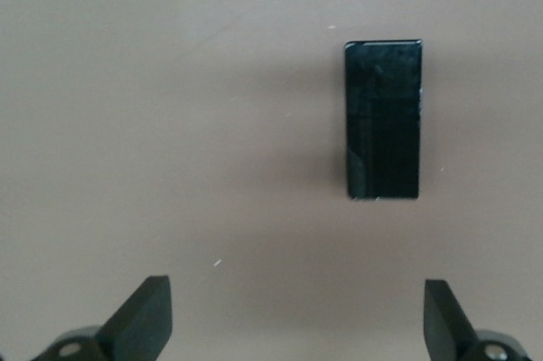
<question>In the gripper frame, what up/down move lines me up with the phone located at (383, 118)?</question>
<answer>up 1.8 in</answer>
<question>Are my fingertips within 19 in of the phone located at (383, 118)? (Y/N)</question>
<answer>Y</answer>
